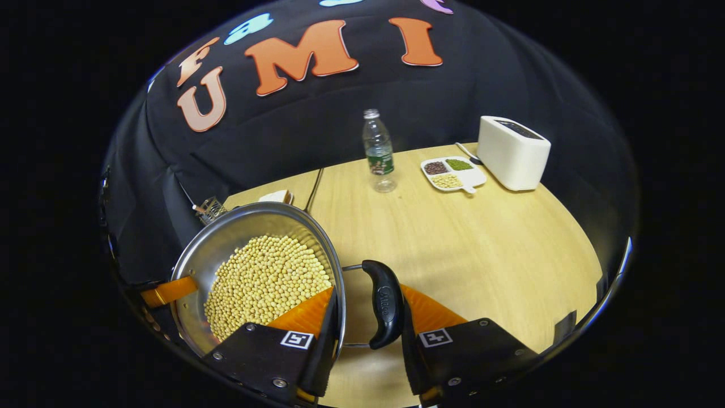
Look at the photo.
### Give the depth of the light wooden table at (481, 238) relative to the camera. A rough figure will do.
~27 centimeters

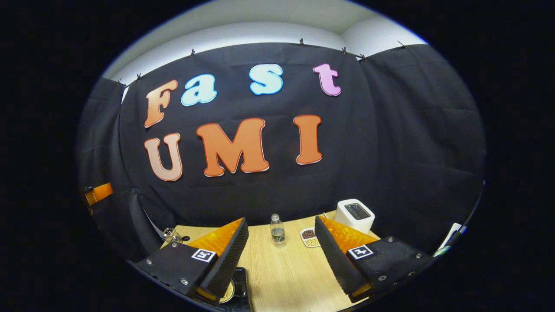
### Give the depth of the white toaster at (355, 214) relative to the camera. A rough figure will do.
~47 centimeters

